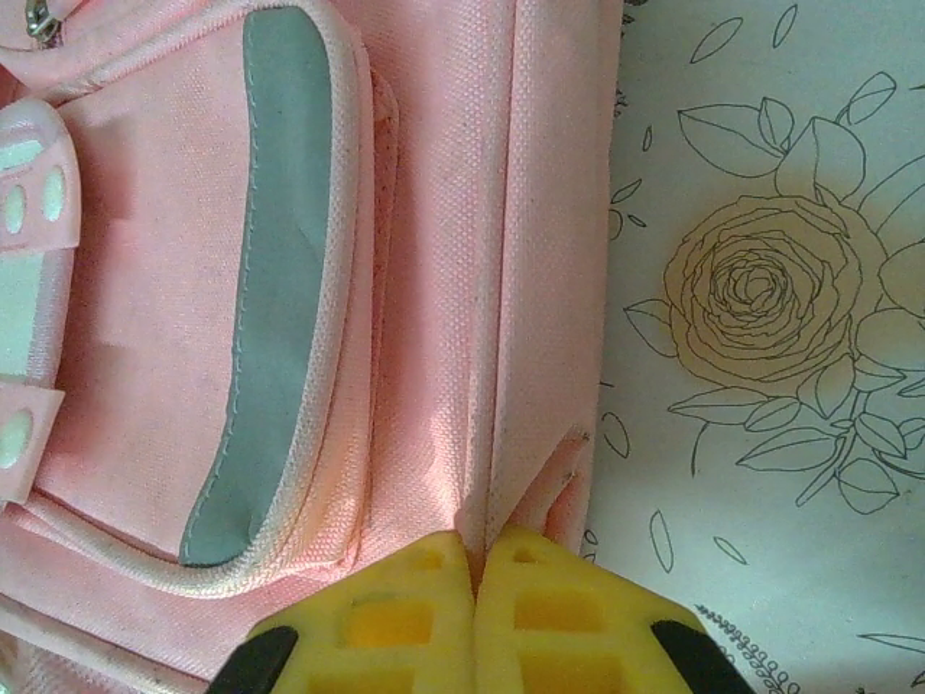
Q1. To reach the grey strip in this image, which way should the printed rose go vertically? Answer in JSON.
A1. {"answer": "up"}

Q2. If the printed rose moves right, does it get farther from the gripper? Answer in JSON.
A2. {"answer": true}

Q3. Right or left — which way should the gripper go to back away from the grey strip? Answer in JSON.
A3. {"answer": "right"}

